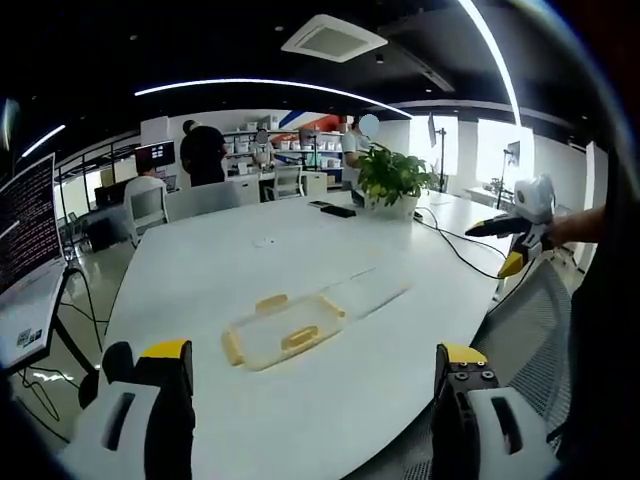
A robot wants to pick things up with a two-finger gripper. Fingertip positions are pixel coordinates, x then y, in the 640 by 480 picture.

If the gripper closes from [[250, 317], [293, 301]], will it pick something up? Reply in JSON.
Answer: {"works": true}

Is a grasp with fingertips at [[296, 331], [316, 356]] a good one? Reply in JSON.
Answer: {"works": true}

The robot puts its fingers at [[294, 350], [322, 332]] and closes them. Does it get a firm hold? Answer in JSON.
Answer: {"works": false, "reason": "finger_hits_object"}

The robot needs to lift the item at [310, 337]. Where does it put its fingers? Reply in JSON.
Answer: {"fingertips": [[274, 355], [325, 334]]}

